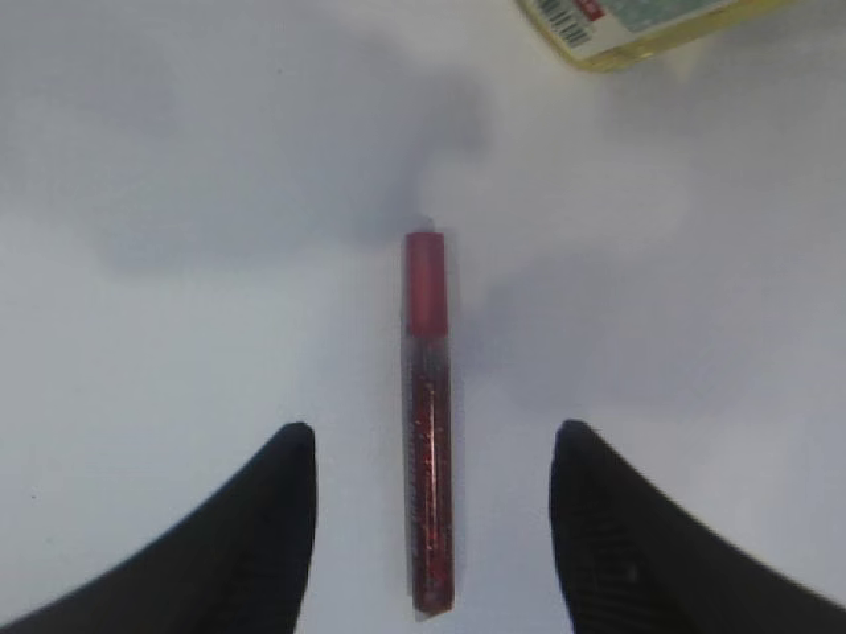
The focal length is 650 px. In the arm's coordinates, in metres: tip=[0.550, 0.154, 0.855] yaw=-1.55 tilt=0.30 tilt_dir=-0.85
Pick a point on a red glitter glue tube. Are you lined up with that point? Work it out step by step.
Red glitter glue tube: at (426, 423)
Going straight down, the gripper lands at: (365, 345)
Gap right in the image ≈ 0.017 m
Gap up in the image ≈ -0.022 m
Image right, in the arm's axes = (cos(yaw), sin(yaw)) = (cos(-1.55), sin(-1.55)) = (0.021, -1.000)
Image up, in the arm's axes = (-sin(yaw), cos(yaw)) = (1.000, 0.021)
Move = gap right · image right + gap up · image up = 0.017 · (0.021, -1.000) + (-0.022) · (1.000, 0.021) = (-0.022, -0.017) m
New position = tip + move = (0.550, 0.154) + (-0.022, -0.017) = (0.528, 0.137) m
Distance to move = √((-0.022)² + (-0.017)²) = 0.028 m
Lined up (within 0.02 m)? 0.028 ≥ 0.02, so no
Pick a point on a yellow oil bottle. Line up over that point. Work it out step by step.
Yellow oil bottle: at (635, 20)
Going straight down, the gripper lands at: (365, 345)
Gap right in the image ≈ 0.070 m
Gap up in the image ≈ 0.095 m
Image right, in the arm's axes = (cos(yaw), sin(yaw)) = (cos(-1.55), sin(-1.55)) = (0.021, -1.000)
Image up, in the arm's axes = (-sin(yaw), cos(yaw)) = (1.000, 0.021)
Move = gap right · image right + gap up · image up = 0.070 · (0.021, -1.000) + 0.095 · (1.000, 0.021) = (0.096, -0.068) m
New position = tip + move = (0.550, 0.154) + (0.096, -0.068) = (0.646, 0.086) m
Distance to move = √(0.096² + (-0.068)²) = 0.118 m
Lined up before the move (within 0.02 m)? 0.118 ≥ 0.02, so no
